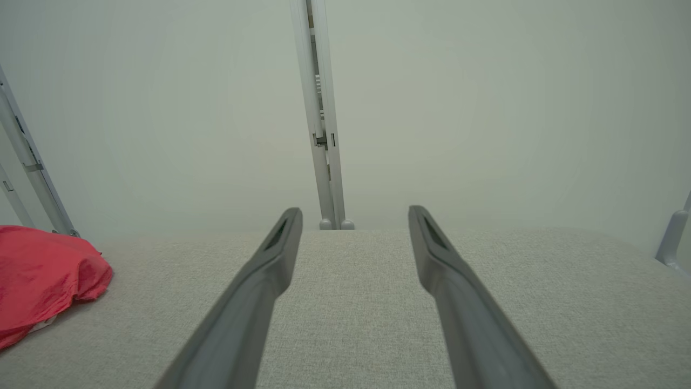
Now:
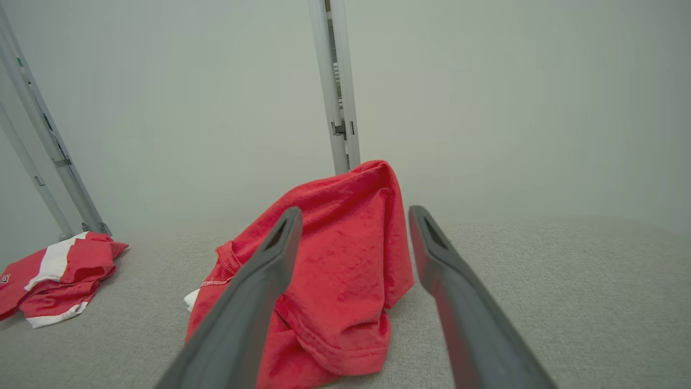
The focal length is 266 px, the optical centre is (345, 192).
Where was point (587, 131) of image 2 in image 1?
[553, 147]
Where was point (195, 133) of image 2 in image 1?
[174, 139]
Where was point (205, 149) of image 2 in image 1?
[185, 156]
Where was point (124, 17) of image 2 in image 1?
[106, 22]
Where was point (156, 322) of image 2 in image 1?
[129, 333]
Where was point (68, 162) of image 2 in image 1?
[40, 167]
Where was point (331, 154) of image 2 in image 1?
[312, 164]
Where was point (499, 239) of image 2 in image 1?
[468, 249]
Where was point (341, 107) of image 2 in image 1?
[322, 117]
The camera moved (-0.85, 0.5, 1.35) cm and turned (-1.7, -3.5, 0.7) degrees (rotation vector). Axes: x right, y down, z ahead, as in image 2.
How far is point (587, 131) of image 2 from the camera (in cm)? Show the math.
Match in image 1: (553, 147)
Lens distortion: too large to triangulate
Estimated depth ≈ 60.1 cm
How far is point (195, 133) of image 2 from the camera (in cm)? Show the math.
Match in image 1: (174, 139)
Lens distortion: small
Without the rotation = (174, 139) rotated by (1.7, 3.5, -0.7) degrees = (195, 135)
Shift in y = 135 - 133 = 2 px, too small to triangulate
Estimated depth ≈ 80.4 cm
